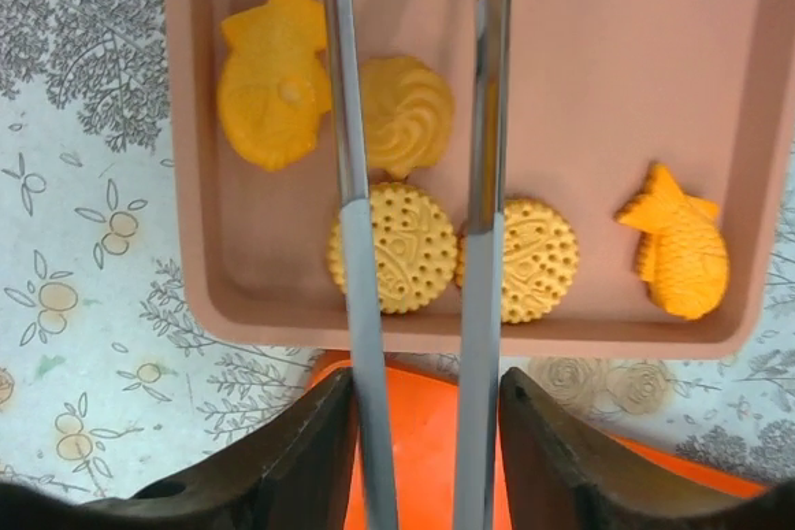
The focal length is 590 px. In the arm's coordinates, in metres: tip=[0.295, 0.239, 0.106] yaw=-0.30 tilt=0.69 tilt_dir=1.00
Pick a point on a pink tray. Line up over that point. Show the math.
Pink tray: at (660, 54)
Where the gripper would land: (386, 316)
Error right in the image ≈ 0.112 m
Error up in the image ≈ 0.097 m
Image right, in the arm's axes = (cos(yaw), sin(yaw)) = (cos(-0.30), sin(-0.30)) = (0.955, -0.296)
Image up, in the arm's axes = (-sin(yaw), cos(yaw)) = (0.296, 0.955)
Move = error right * image right + error up * image up = 0.112 * (0.955, -0.296) + 0.097 * (0.296, 0.955) = (0.136, 0.059) m
Goal = tip + move = (0.295, 0.239) + (0.136, 0.059) = (0.431, 0.298) m
Distance to move = sqrt(0.136^2 + 0.059^2) = 0.148 m
Lined up already (within 0.02 m)? 0.148 >= 0.02, so no
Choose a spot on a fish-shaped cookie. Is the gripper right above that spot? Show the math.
Fish-shaped cookie: at (683, 265)
Where the gripper would land: (386, 316)
Error right in the image ≈ 0.119 m
Error up in the image ≈ 0.015 m
Image right, in the arm's axes = (cos(yaw), sin(yaw)) = (cos(-0.30), sin(-0.30)) = (0.955, -0.296)
Image up, in the arm's axes = (-sin(yaw), cos(yaw)) = (0.296, 0.955)
Move = error right * image right + error up * image up = 0.119 * (0.955, -0.296) + 0.015 * (0.296, 0.955) = (0.118, -0.021) m
Goal = tip + move = (0.295, 0.239) + (0.118, -0.021) = (0.413, 0.218) m
Distance to move = sqrt(0.118^2 + (-0.021)^2) = 0.120 m
Lined up (within 0.02 m)? 0.120 >= 0.02, so no
